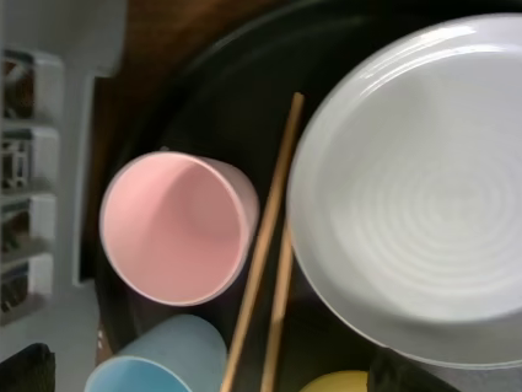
To centre the pink cup at 181,200 in the photo, should the camera be panned left or right?
A: right
B: left
Answer: B: left
Which image half, left or right, should the arm drop a lid in so it shares a side with the part of the white plate at 448,183?
A: left
B: right
Answer: B: right
